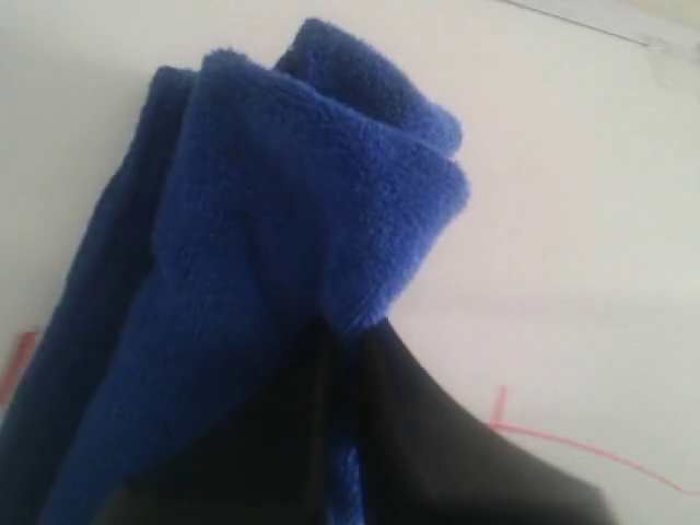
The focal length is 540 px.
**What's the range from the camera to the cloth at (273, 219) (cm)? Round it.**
11 centimeters, roughly.

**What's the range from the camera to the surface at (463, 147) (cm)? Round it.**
19 centimeters, roughly.

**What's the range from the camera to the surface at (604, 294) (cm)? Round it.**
21 centimeters, roughly.

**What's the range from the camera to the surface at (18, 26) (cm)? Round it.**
14 centimeters, roughly.

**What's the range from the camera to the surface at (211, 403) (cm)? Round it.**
10 centimeters, roughly.

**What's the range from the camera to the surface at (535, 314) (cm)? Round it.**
19 centimeters, roughly.

